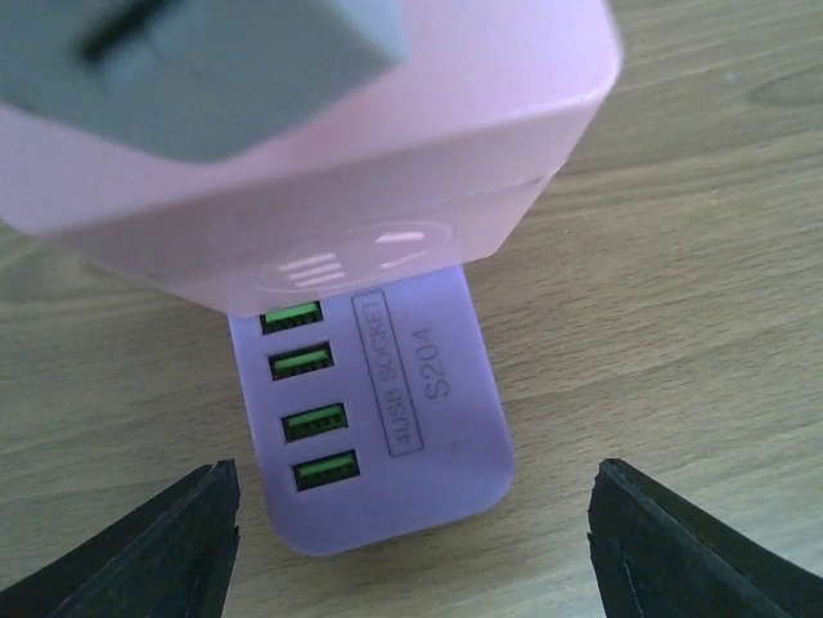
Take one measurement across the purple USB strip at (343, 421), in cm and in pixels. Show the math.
Real size ≈ 4.8 cm
Edges: (253, 443), (495, 386)
Size in the image = sqrt((495 - 253)^2 + (443 - 386)^2) = 249 px
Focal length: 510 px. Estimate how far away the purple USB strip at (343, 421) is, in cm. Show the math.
Distance = focal length * real size / size in the image = 510 * 4.8 / 249 = 9.8 cm
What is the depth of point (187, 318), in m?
0.13
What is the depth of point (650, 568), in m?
0.07
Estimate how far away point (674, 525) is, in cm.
6.6
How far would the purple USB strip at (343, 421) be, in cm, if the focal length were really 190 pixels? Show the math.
Distance = focal length * real size / size in the image = 190 * 4.8 / 249 = 3.7 cm
